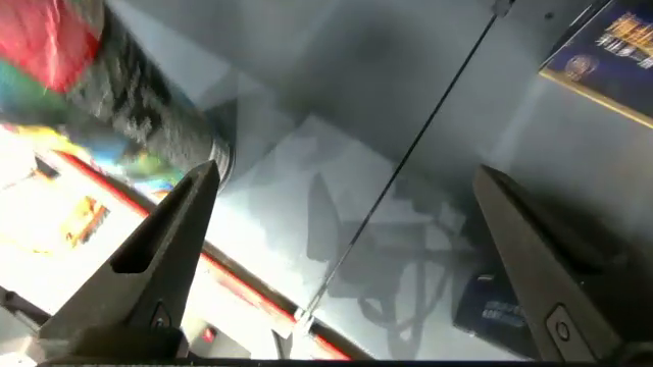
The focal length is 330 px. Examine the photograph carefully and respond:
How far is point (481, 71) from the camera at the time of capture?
10.90 inches

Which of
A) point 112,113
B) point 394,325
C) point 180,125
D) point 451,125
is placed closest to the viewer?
point 112,113

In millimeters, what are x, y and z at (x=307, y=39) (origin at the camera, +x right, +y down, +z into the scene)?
(-16, -121, 288)

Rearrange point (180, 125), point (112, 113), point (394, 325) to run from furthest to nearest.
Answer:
point (394, 325)
point (180, 125)
point (112, 113)

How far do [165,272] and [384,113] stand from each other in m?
0.220

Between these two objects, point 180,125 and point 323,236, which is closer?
point 180,125

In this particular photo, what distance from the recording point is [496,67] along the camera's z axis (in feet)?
0.910

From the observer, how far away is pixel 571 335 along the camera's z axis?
73mm

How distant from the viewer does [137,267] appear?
0.080 meters

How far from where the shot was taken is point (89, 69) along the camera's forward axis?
106 millimetres

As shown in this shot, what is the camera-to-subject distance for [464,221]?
0.799 ft

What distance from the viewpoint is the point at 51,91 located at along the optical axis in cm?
10.0

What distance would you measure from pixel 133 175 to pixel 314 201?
122mm

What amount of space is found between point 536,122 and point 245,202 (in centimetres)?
23.4

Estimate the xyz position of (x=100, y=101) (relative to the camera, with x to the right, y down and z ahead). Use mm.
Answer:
(-78, -27, 116)

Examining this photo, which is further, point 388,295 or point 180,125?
point 388,295

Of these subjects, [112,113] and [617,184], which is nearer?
[112,113]

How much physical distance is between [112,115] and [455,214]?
0.713 feet

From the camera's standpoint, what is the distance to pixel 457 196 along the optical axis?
249mm

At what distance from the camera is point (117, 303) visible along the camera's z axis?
0.066m

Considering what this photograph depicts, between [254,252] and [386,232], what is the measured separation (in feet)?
0.313

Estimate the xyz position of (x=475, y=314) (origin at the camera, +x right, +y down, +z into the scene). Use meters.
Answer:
(0.087, 0.078, 0.194)

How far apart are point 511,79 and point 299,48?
0.177 m
